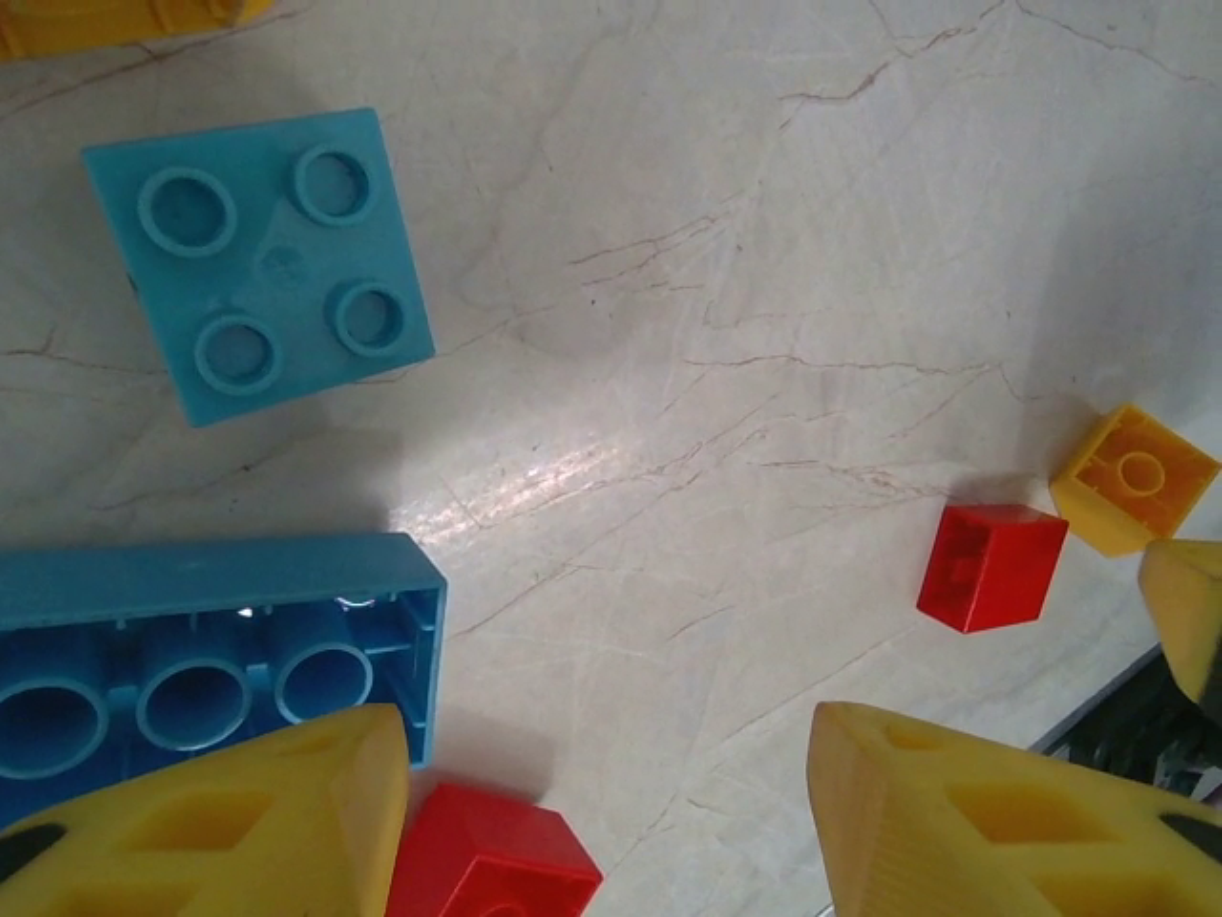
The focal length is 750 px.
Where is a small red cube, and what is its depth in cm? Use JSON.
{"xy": [990, 566], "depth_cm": 19.8}
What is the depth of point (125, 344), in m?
0.099
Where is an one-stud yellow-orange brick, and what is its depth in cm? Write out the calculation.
Location: (1137, 474)
Opposite edges: (1086, 542), (1169, 428)
Size in the image = sqrt((1169 - 1086)**2 + (542 - 428)**2) = 141 px
Actual size ~ 4.2 cm
Distance = focal length * actual size / size in the image = 750 * 4.2 / 141 = 22.3 cm
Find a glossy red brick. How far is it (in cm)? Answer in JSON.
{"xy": [487, 860], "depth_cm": 12.6}
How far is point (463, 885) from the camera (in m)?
0.129
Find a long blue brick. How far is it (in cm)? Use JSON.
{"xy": [191, 669], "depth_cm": 10.0}
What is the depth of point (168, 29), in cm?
8.9
